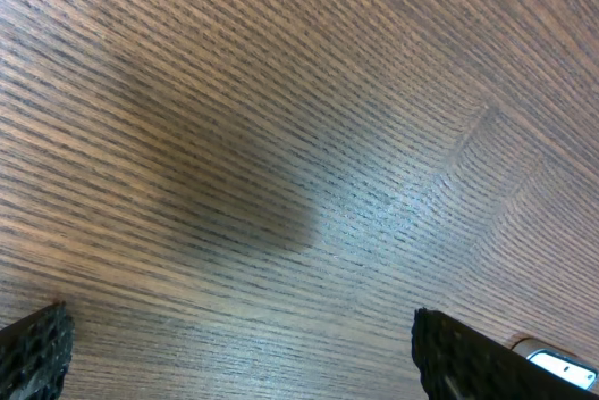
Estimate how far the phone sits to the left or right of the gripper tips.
14.8 centimetres to the right
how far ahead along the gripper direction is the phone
approx. 5.3 centimetres
